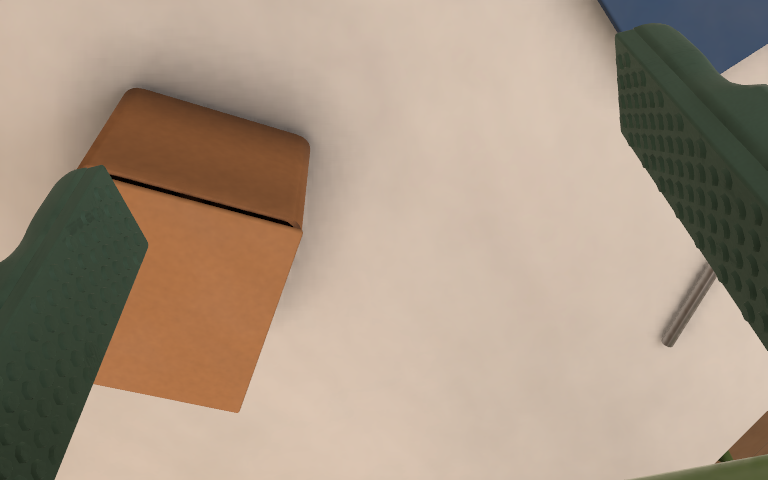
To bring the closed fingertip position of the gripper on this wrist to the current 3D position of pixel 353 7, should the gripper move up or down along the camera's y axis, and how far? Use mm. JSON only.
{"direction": "up", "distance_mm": 117}

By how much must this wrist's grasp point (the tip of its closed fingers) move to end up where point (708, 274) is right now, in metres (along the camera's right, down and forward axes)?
(0.250, 0.045, 0.385)

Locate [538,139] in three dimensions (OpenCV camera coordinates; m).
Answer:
(0.103, -0.067, 0.466)

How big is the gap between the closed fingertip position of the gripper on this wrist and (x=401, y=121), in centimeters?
31.6

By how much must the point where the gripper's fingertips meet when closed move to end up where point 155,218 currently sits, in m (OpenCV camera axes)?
(-0.115, 0.008, 0.222)

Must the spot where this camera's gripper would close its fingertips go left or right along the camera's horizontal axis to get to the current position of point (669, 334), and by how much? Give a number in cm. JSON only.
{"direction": "right", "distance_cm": 23.6}

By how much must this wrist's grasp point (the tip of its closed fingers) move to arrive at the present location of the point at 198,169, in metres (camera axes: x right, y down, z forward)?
(-0.097, -0.020, 0.238)

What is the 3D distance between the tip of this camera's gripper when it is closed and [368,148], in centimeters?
32.4

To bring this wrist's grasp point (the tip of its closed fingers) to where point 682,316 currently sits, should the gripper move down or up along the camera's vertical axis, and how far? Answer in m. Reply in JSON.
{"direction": "down", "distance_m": 0.079}

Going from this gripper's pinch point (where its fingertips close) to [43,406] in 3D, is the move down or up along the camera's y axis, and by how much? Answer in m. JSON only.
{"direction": "down", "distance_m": 0.045}

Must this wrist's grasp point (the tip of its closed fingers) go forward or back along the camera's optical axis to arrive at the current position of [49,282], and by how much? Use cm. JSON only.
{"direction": "back", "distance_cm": 2.7}

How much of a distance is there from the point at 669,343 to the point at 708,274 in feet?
0.235

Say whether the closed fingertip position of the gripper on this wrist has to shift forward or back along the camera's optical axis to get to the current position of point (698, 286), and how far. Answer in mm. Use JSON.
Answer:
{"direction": "forward", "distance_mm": 394}

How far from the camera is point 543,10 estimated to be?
1.364ft

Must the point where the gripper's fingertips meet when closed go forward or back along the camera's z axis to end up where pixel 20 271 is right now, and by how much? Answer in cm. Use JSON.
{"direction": "back", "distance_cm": 2.9}

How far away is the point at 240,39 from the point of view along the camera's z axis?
1.377 ft

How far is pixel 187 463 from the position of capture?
655 mm

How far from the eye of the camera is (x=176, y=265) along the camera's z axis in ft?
1.265
